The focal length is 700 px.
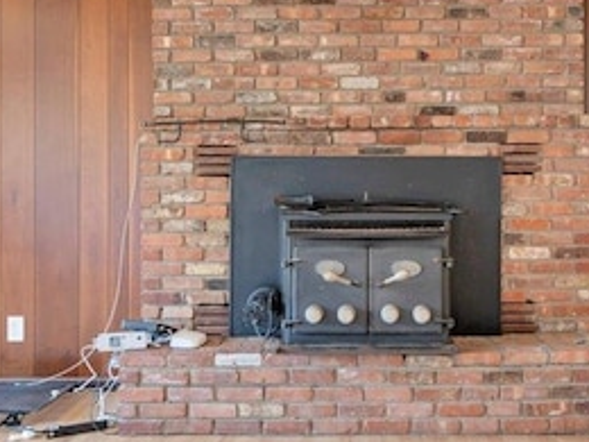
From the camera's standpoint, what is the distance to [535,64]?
10.5ft

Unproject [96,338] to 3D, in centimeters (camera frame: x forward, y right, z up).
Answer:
(355, -94, -55)

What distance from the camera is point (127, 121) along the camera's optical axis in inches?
141

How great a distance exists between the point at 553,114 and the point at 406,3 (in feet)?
2.93

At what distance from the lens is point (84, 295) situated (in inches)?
144

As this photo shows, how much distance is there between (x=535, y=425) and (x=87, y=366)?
85.6 inches

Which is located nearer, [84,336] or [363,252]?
[363,252]

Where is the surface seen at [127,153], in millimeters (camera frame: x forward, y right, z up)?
(3585, -822, 353)

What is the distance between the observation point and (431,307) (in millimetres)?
3004

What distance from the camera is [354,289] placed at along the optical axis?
9.97 ft

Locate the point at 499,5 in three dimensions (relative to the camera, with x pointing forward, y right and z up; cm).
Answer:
(320, 99, 104)

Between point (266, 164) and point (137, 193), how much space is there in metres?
0.70

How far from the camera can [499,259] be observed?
10.7 ft

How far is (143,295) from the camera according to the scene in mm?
3474

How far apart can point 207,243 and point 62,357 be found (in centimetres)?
98

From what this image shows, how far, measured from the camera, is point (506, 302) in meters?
3.27

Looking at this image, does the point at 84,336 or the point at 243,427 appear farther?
the point at 84,336

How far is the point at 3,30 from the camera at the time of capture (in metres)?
3.62

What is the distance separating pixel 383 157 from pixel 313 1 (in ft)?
2.73

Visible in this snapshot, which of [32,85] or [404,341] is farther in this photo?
[32,85]

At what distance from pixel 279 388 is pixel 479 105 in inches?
62.6
